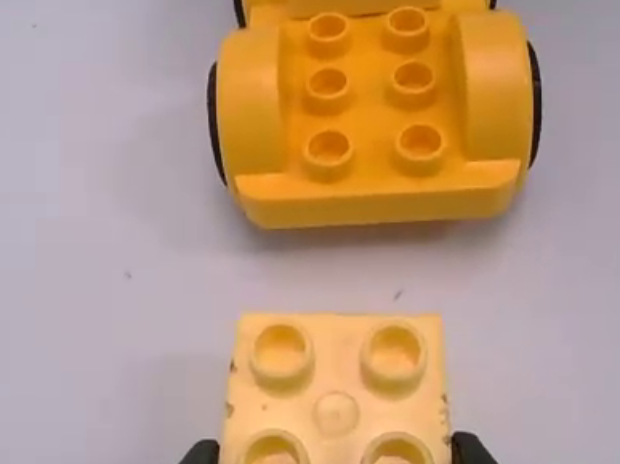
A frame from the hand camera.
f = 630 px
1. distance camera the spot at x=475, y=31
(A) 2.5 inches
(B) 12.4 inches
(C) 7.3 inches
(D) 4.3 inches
(D)
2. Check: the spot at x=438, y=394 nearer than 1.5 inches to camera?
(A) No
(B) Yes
(A)
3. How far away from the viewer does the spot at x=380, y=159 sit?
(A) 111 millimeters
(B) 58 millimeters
(A)
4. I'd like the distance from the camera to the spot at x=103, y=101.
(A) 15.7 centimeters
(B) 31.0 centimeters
(A)
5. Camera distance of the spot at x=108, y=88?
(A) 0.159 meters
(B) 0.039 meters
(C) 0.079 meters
(A)
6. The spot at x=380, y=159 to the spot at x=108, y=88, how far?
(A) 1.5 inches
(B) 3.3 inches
(B)
